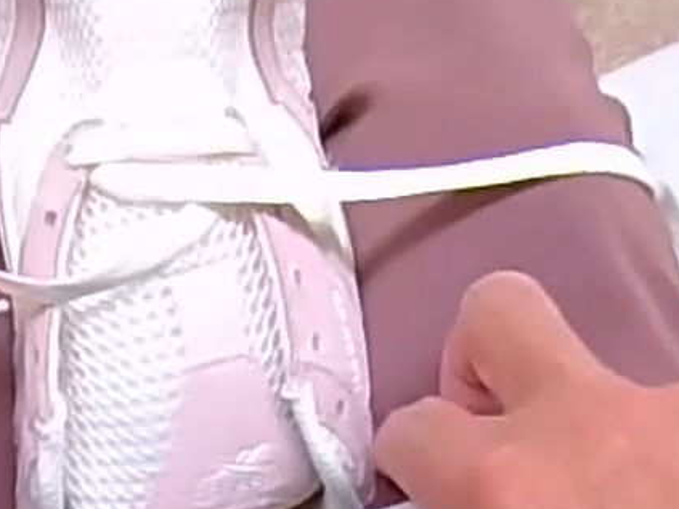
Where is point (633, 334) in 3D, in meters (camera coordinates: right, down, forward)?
(0.069, 0.019, 0.313)

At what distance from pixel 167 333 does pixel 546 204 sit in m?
0.101

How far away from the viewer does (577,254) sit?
31.8 centimetres

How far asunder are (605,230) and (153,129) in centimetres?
11.7

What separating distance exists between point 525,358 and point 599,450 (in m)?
0.029

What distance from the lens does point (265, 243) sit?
296 mm

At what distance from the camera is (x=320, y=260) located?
0.315 m

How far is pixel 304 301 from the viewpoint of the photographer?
302mm

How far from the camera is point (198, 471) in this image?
29.5 cm

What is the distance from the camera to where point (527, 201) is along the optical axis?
325mm

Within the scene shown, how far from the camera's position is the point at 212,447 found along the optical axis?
296 mm

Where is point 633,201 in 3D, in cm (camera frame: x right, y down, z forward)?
(7.4, -1.4, 33.7)

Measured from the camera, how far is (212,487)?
297 millimetres

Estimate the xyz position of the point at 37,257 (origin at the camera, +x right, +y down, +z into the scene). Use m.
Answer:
(-0.070, 0.001, 0.286)

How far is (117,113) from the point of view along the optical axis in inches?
11.26
